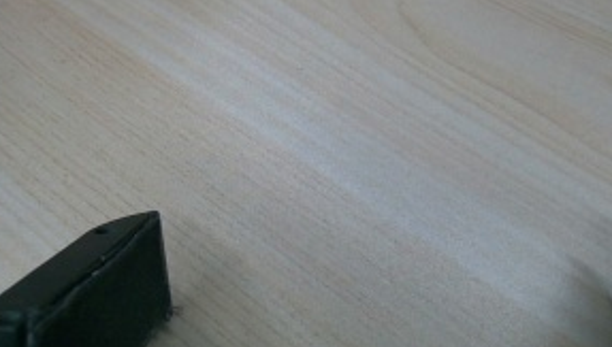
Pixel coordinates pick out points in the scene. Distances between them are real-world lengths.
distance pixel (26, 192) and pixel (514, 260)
around 142 mm
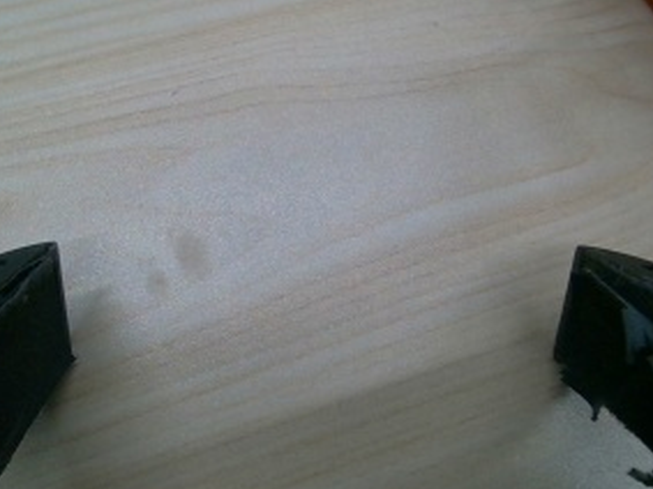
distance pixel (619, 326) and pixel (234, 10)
around 106 mm
